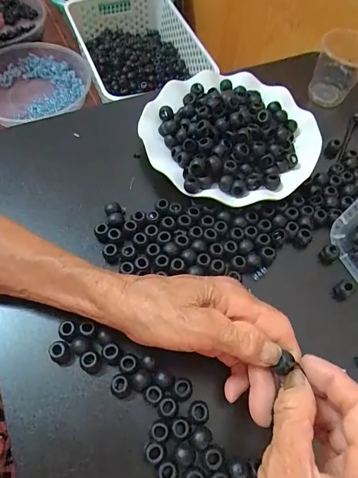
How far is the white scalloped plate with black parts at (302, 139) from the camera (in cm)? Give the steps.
Edge pixels: (139, 137), (322, 137)
Actual size: about 18.7 cm
Size in pixels = 322 - 139 = 183 px
Focal length: about 350 px
Distance = focal length * actual size / size in pixels = 350 * 18.7 / 183 = 35.8 cm
